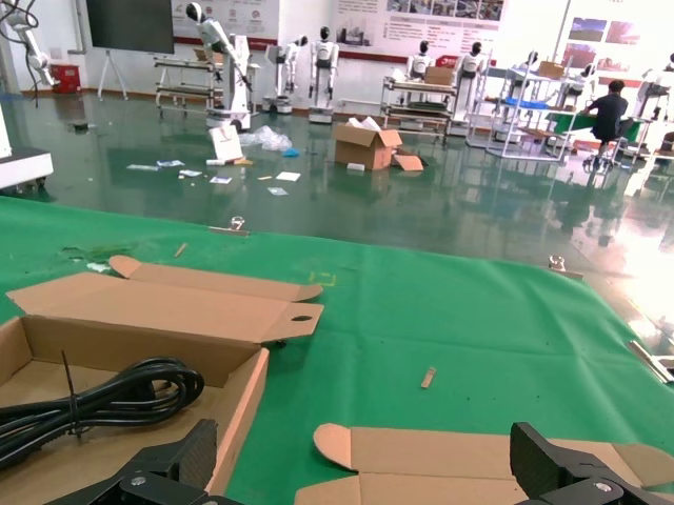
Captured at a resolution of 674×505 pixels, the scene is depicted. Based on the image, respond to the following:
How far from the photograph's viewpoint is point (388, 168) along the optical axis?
4.207m

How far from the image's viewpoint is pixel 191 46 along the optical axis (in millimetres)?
5475

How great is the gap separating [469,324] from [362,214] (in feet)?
8.698

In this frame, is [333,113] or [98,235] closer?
[98,235]

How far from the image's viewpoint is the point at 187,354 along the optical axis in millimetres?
395

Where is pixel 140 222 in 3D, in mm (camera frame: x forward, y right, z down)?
(740, -358, -59)

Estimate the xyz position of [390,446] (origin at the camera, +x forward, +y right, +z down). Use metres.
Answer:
(0.356, 0.044, 0.166)

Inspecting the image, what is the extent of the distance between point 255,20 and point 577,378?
234.28 inches

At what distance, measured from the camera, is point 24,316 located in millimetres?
393

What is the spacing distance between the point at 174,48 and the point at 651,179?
6.074 meters

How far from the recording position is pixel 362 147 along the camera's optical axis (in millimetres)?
4144

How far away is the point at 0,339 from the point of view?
1.220ft

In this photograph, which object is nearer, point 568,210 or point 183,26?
point 568,210

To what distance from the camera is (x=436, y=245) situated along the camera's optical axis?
9.029ft

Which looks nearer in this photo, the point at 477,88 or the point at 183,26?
the point at 477,88

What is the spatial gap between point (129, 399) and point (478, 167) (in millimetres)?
4554

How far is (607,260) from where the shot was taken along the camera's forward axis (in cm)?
266.7

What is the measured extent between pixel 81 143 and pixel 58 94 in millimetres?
2592

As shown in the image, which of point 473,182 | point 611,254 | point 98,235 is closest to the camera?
point 98,235

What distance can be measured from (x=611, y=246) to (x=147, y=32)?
5676 millimetres

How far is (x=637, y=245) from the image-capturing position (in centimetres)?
293.1

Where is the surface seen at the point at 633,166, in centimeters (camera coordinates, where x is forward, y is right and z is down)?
(472.3, 340.5, -102.6)

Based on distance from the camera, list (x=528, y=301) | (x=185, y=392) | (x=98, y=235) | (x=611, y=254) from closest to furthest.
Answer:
1. (x=185, y=392)
2. (x=528, y=301)
3. (x=98, y=235)
4. (x=611, y=254)
